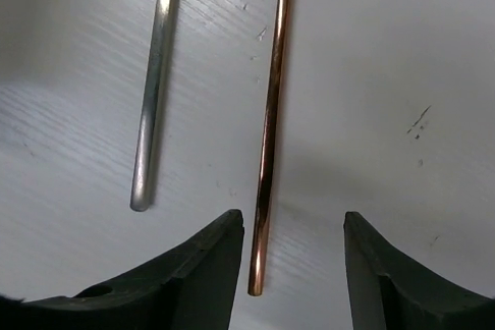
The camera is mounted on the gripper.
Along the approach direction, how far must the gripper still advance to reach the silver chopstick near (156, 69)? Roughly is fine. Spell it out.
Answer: Two inches.
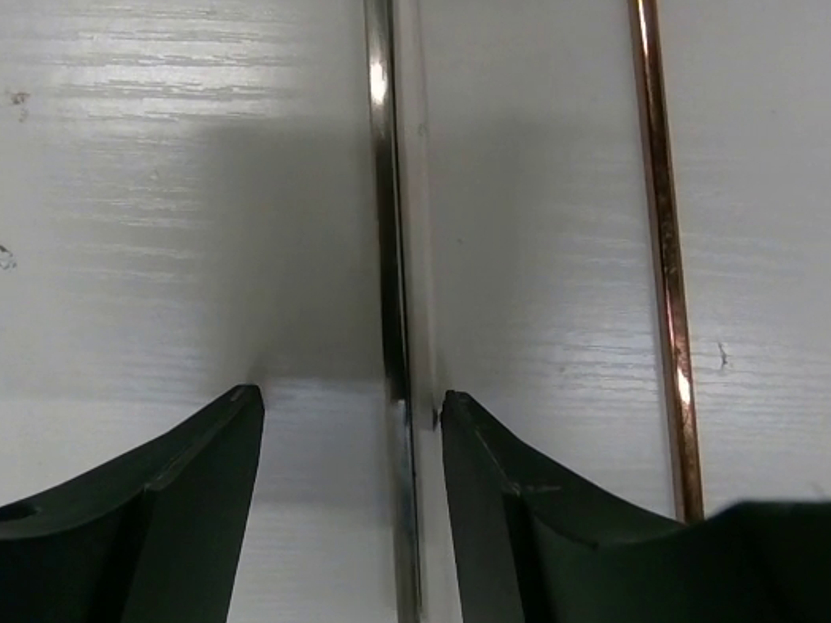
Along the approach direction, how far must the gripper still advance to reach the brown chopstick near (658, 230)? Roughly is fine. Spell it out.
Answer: One inch.
